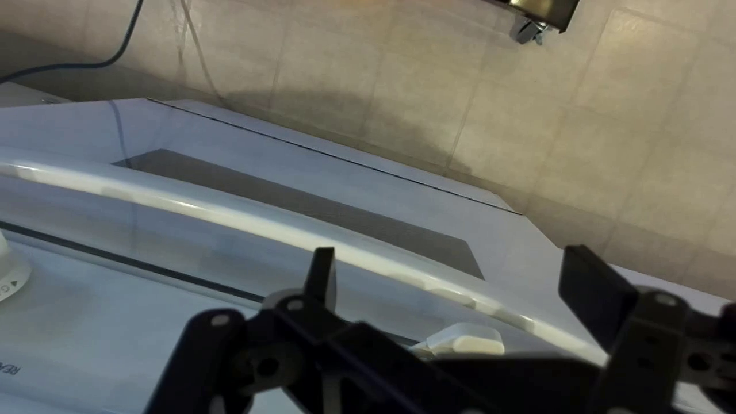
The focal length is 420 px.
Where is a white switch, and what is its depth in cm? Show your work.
Pixel: (468, 338)
Edges: (423, 340), (501, 337)
Size in pixels = √((501 − 423)² + (340 − 337)²) = 78 px
True size ≈ 4.7 cm
Depth = focal length × true size / size in pixels = 420 × 4.7 / 78 = 25.3 cm
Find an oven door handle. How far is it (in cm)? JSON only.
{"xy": [276, 229], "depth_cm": 28.1}
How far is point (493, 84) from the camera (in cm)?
102.0
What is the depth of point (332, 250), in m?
0.153
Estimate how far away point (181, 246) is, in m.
0.318
